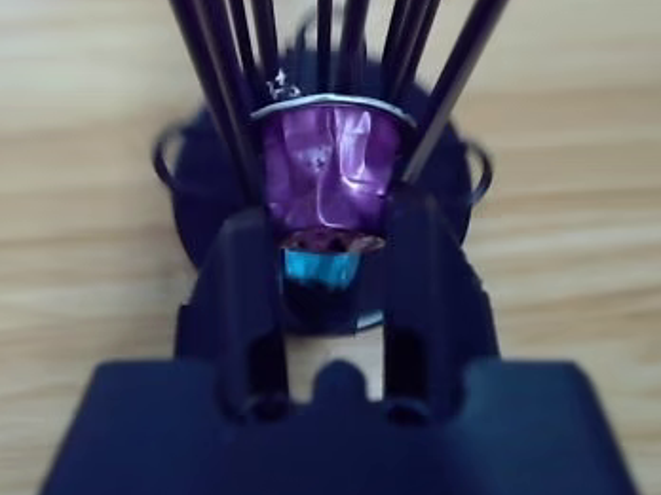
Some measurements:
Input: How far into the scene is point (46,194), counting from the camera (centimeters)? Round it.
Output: approx. 21 centimeters
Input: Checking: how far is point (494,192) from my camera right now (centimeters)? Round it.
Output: approx. 22 centimeters
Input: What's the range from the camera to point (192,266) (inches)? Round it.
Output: approx. 8 inches
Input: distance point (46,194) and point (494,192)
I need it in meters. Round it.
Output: approx. 0.17 meters
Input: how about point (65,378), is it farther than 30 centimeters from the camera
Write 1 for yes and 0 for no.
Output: 0
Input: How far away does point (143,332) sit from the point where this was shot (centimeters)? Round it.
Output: approx. 20 centimeters
